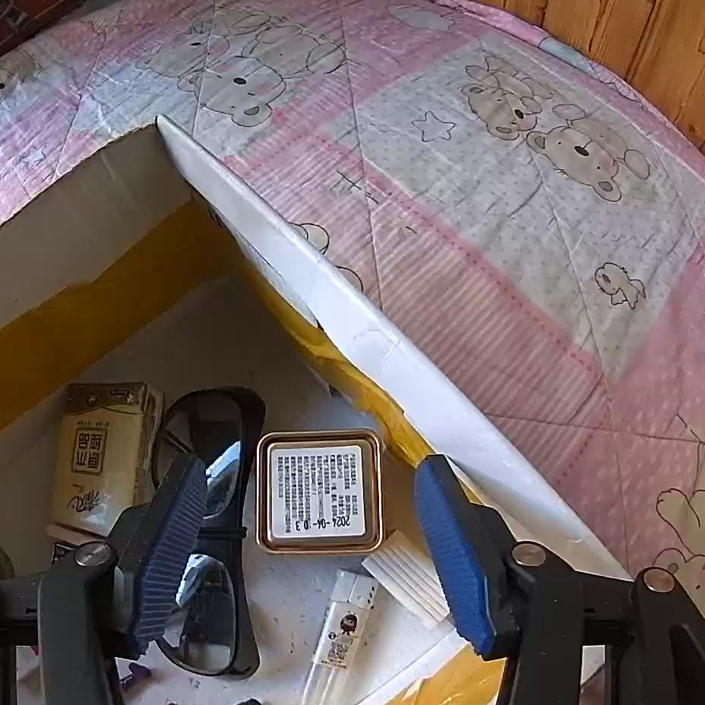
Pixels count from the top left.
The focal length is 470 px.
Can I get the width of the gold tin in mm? 46 millimetres
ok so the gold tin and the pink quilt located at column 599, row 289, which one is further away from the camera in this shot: the pink quilt
